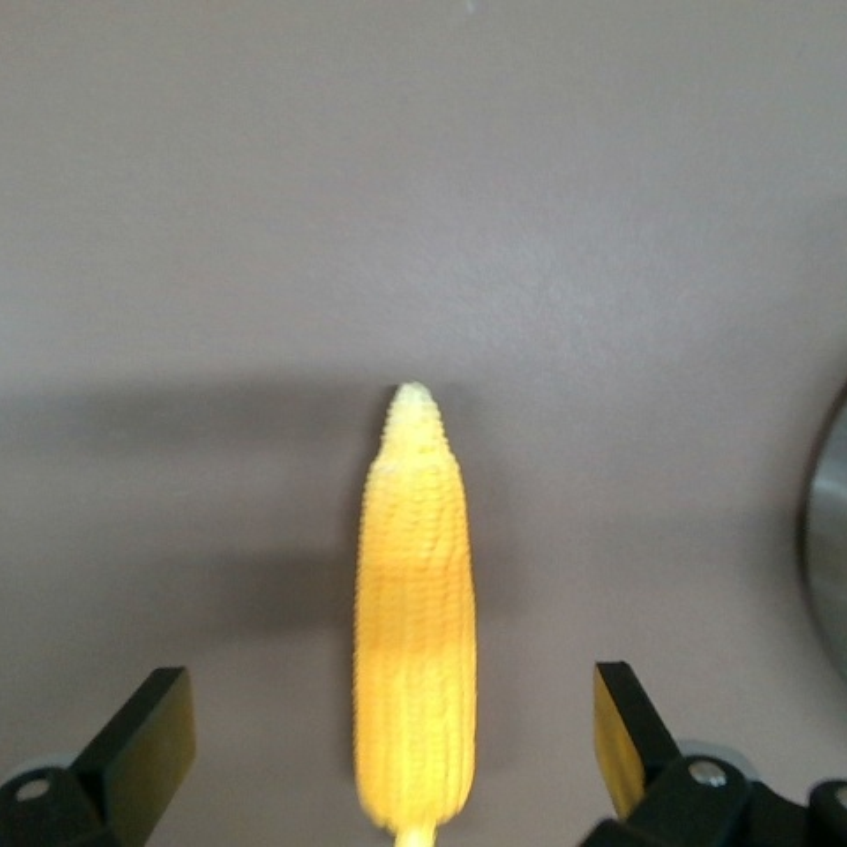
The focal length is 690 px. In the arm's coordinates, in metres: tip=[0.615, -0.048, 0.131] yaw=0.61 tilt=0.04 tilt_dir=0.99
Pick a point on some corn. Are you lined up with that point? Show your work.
Corn: at (413, 616)
Going straight down, the gripper lands at: (399, 568)
Offset right in the image ≈ 0.005 m
Offset up in the image ≈ -0.018 m
Image right, in the arm's axes = (cos(yaw), sin(yaw)) = (cos(0.61), sin(0.61)) = (0.820, 0.573)
Image up, in the arm's axes = (-sin(yaw), cos(yaw)) = (-0.573, 0.820)
Move = offset right × image right + offset up × image up = 0.005 × (0.820, 0.573) + (-0.018) × (-0.573, 0.820) = (0.014, -0.012) m
Goal = tip + move = (0.615, -0.048) + (0.014, -0.012) = (0.629, -0.060) m
Length of the move = √(0.014² + (-0.012)²) = 0.018 m
Lined up (within 0.02 m)? 0.018 < 0.02, so yes
